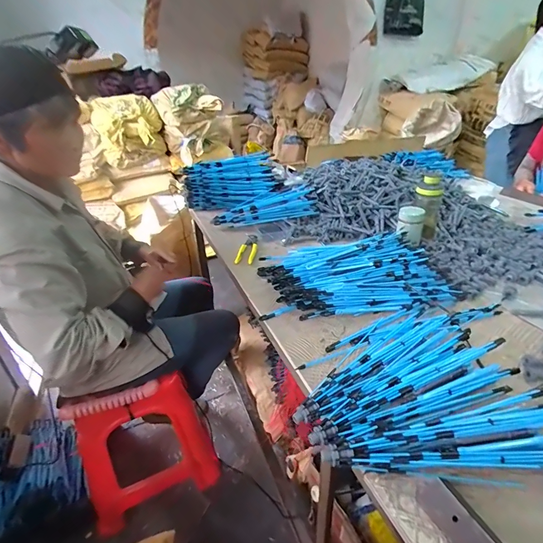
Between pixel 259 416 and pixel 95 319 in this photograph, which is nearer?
pixel 95 319

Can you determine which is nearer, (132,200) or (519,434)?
(519,434)

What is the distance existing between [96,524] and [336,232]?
1.14m

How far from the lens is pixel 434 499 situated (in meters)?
0.38

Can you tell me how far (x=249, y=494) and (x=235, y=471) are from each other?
0.09 m

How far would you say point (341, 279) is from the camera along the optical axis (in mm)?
703

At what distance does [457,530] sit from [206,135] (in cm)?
218.3

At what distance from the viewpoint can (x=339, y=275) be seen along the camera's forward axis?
0.72 metres

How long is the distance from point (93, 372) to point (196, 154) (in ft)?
5.41

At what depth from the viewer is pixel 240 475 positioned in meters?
1.15

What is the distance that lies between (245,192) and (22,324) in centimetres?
84.6

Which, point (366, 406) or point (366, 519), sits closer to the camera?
point (366, 406)

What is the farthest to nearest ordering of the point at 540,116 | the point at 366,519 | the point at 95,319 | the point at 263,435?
the point at 540,116 → the point at 263,435 → the point at 366,519 → the point at 95,319

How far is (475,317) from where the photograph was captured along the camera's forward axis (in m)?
0.67

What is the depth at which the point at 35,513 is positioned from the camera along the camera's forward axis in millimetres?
950

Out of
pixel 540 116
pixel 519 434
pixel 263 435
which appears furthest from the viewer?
pixel 540 116

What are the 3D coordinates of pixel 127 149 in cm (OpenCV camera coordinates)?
(-83.5, -70.7, 195.1)

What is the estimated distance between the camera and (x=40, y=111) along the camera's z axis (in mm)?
598

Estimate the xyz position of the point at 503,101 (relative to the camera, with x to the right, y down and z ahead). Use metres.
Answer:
(1.375, -1.007, 1.996)

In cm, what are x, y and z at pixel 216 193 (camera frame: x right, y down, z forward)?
(-20.3, -28.8, 124.1)

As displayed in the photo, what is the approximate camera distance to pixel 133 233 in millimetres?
2148

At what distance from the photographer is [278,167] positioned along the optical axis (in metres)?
1.39

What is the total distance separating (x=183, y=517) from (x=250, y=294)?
78.5cm
